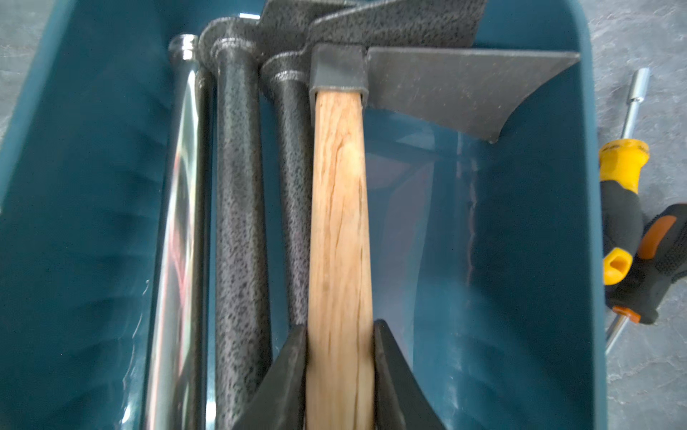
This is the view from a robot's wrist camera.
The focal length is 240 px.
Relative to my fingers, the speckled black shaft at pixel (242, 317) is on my left.
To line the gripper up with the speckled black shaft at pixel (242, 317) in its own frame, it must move 8 millimetres up.
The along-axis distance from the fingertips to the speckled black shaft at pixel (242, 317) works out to 6 millimetres.
